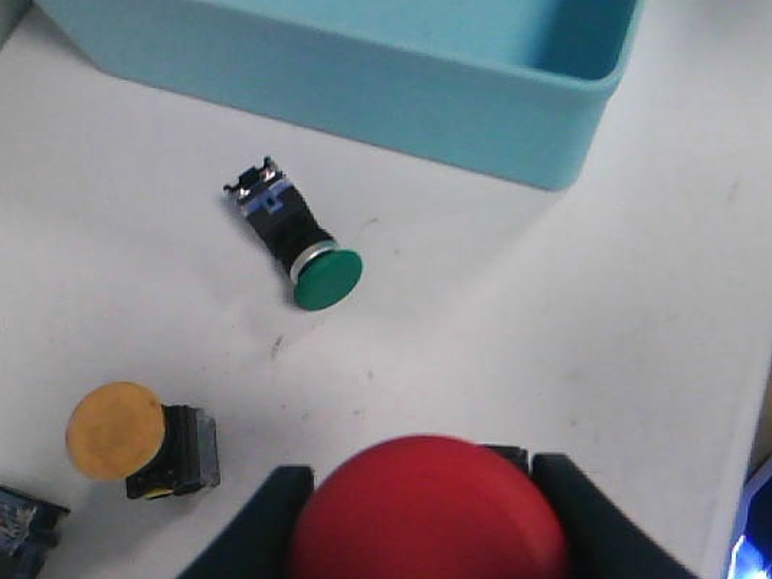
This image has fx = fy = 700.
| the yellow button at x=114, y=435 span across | 3 centimeters |
